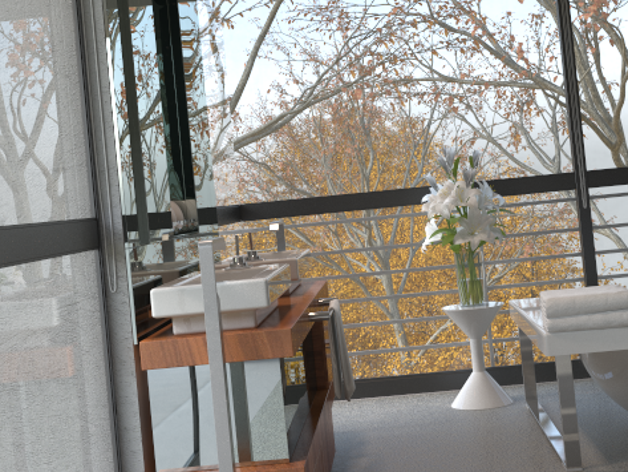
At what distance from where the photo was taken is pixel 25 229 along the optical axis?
283 centimetres

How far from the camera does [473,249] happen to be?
18.3ft

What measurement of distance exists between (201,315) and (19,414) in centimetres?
141

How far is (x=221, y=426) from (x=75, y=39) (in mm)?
2428

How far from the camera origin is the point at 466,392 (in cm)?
574

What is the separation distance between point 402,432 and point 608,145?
13429 millimetres

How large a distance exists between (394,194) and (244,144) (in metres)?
13.0

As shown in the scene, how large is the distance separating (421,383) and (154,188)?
277 cm

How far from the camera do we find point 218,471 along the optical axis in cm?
352

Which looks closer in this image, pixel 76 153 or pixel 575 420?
pixel 575 420

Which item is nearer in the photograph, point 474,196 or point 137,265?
point 137,265

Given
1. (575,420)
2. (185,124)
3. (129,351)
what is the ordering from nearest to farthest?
(129,351) → (575,420) → (185,124)

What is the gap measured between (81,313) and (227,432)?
4.92 feet

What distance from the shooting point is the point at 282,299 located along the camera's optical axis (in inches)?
176

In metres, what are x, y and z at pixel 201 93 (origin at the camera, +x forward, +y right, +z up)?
(5.04, -0.48, 0.61)

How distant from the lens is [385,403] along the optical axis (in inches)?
239

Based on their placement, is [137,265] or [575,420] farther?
[575,420]

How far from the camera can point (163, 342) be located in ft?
11.4

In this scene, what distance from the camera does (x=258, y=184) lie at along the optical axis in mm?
36205

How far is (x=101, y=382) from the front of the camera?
4.64 m

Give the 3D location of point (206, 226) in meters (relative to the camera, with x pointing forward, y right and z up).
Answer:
(4.87, -0.44, 0.04)

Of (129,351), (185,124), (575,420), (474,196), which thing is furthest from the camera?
(474,196)

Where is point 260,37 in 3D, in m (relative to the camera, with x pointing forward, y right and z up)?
(18.71, -0.85, 3.17)
